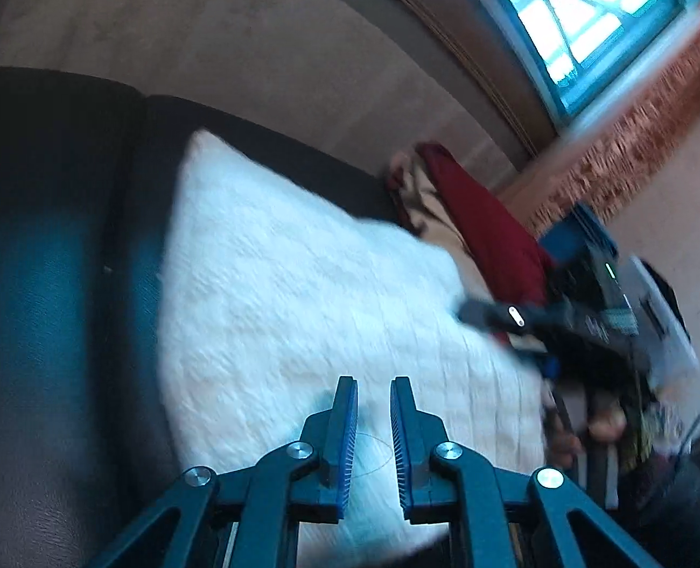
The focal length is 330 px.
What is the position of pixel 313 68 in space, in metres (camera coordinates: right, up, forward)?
(-0.063, 0.338, 0.441)

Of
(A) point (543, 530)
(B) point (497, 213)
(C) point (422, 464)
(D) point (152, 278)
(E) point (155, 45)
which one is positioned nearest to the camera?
(A) point (543, 530)

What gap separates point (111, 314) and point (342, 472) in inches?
7.12

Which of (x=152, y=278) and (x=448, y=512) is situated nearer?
(x=448, y=512)

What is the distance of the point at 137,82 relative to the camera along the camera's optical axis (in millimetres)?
325

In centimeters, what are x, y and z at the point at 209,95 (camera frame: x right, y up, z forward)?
(-21.2, 27.7, 40.2)

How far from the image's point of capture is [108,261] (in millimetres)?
191

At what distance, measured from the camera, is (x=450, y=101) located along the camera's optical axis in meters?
0.584

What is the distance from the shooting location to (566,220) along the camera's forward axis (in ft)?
2.590

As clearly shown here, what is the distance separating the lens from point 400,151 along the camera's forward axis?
652 millimetres

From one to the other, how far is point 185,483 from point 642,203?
155.2cm

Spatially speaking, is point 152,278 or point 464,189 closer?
point 152,278

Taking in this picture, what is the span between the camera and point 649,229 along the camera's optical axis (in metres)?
0.923

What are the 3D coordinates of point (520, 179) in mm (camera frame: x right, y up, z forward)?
(457, 289, 787)

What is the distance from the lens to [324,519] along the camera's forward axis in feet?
0.213

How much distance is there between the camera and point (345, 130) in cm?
56.6

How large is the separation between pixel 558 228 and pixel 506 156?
25.3 cm

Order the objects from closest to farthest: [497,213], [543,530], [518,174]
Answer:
1. [543,530]
2. [497,213]
3. [518,174]

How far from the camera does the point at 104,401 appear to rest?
13.8cm

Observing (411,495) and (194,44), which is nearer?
(411,495)

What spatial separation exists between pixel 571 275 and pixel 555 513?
201 millimetres

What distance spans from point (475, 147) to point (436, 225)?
0.366m
